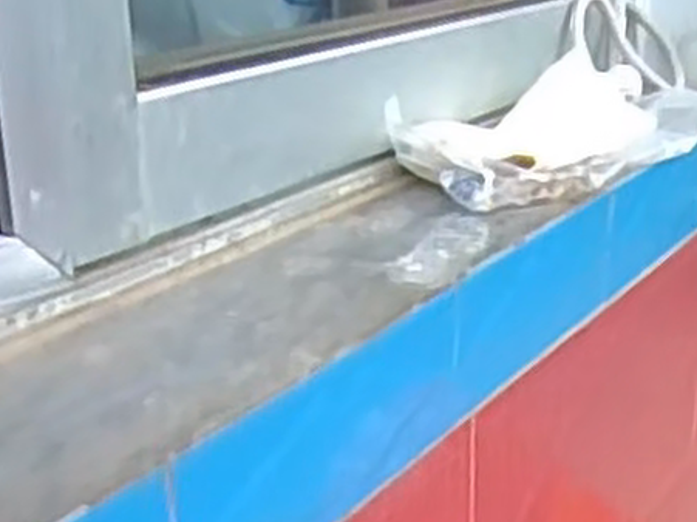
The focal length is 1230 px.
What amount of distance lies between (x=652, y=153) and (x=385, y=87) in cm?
18.3

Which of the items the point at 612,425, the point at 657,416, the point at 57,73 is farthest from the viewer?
the point at 657,416

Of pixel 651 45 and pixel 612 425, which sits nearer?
pixel 612 425

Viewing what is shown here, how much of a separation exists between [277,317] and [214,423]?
9.9cm

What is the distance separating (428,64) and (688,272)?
266 millimetres

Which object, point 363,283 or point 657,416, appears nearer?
point 363,283

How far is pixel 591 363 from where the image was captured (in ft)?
2.418

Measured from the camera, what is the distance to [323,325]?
1.713 ft

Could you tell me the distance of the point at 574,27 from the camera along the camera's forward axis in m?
0.892

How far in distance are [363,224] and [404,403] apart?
139 millimetres

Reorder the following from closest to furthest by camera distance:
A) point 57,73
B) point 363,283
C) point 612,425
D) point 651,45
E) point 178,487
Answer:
point 178,487
point 57,73
point 363,283
point 612,425
point 651,45

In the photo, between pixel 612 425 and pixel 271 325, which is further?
pixel 612 425

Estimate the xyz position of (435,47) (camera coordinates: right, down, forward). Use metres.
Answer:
(0.054, -0.128, 0.750)

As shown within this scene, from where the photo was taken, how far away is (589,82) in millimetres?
865

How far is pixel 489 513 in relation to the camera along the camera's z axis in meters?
0.642

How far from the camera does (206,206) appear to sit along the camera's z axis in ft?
1.969

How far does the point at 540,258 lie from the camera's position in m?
0.651

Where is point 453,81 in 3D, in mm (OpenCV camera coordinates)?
(68, -113, 784)

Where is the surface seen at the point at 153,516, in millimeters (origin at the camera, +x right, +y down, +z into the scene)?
(-62, 84, 412)

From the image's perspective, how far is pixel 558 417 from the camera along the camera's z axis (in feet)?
2.335

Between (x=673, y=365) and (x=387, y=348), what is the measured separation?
434mm

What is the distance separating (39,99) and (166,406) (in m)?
0.134

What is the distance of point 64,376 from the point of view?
0.484 meters
